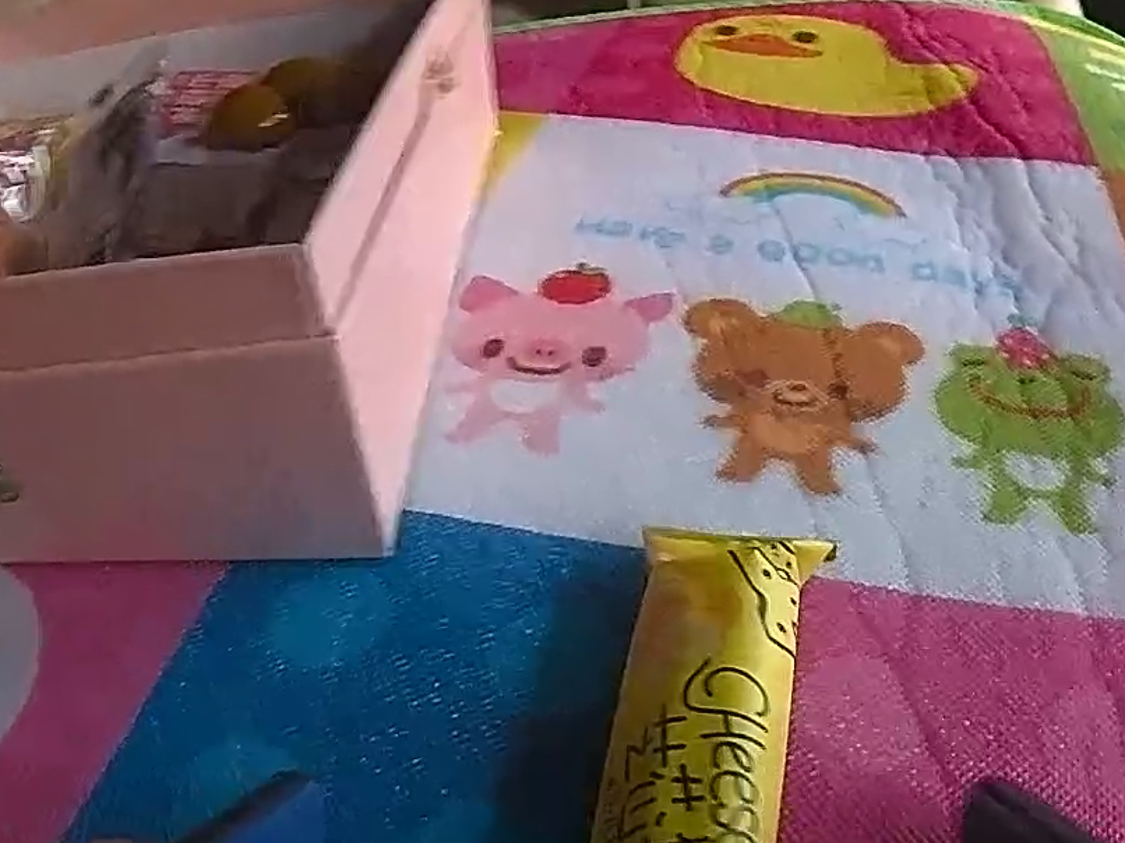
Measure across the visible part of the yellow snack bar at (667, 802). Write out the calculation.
Physical span ≈ 2.5 cm
Endpoints: (599, 792), (777, 820)
Span in the image = sqrt((777 - 599)^2 + (820 - 792)^2) = 180 px
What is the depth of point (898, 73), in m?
0.380
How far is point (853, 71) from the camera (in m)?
0.380
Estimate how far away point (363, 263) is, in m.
0.181
